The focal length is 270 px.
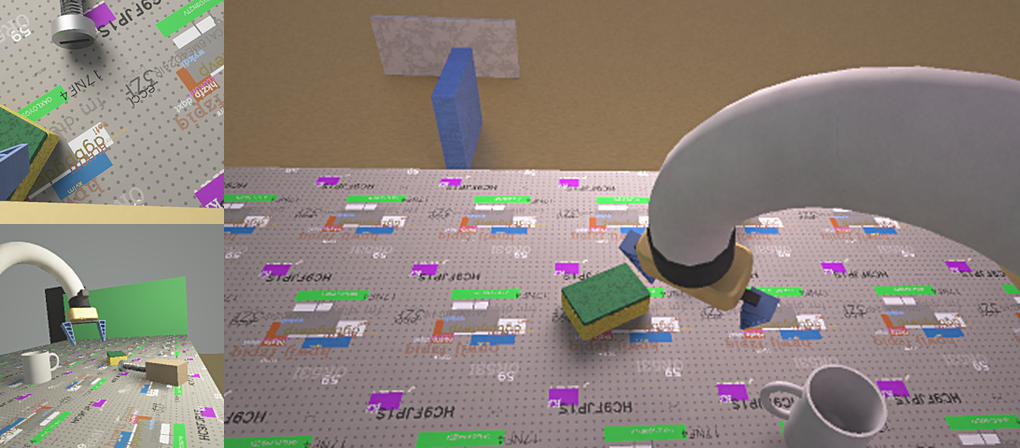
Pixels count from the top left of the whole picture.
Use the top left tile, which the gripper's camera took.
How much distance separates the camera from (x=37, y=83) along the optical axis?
261 millimetres

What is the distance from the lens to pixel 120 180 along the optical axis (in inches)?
9.34

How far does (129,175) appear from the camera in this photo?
237mm

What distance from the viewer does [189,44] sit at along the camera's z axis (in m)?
0.251

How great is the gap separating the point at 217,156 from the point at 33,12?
219mm

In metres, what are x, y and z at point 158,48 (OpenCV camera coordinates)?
(0.044, -0.060, 0.254)

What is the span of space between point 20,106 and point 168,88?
0.136 metres

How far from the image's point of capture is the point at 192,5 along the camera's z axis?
0.846 feet

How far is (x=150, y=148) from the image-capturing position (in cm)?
23.9

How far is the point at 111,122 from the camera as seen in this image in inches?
9.72

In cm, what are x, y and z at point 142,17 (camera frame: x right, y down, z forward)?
(2.9, -9.2, 26.1)

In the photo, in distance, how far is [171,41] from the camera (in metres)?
0.254

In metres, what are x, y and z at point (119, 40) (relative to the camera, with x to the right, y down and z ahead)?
(0.008, -0.068, 0.259)

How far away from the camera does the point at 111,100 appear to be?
0.821 feet
